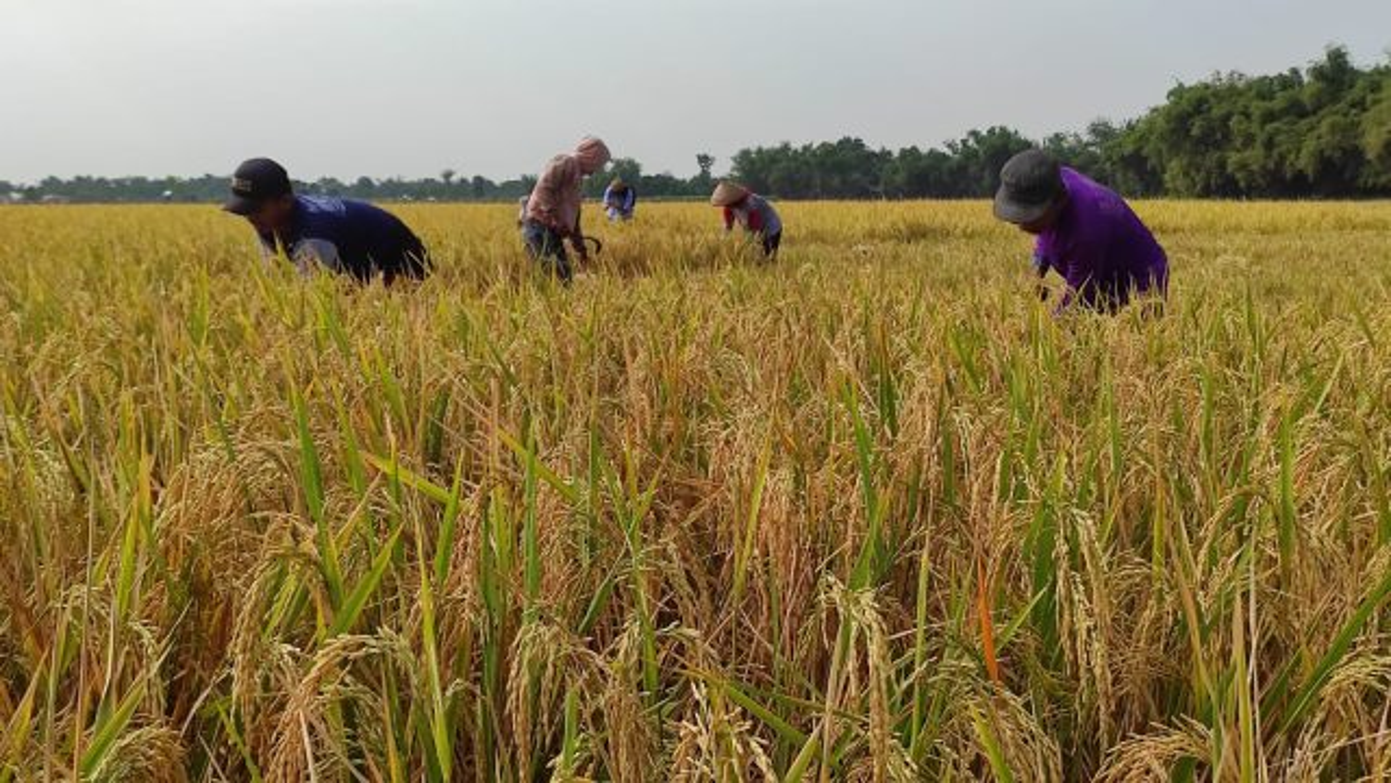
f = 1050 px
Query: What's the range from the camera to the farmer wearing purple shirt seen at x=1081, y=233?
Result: 431.8 centimetres
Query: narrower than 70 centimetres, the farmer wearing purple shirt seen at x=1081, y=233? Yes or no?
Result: yes
